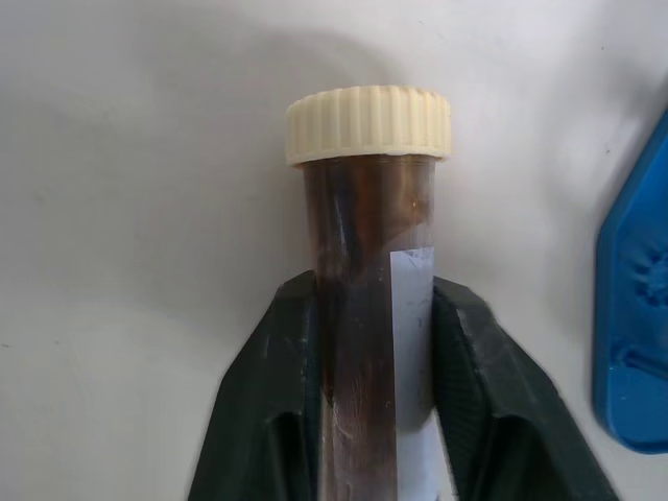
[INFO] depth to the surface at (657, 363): 117 mm
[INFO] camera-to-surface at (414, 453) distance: 83 mm
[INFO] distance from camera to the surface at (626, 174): 115 mm
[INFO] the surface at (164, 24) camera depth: 91 mm
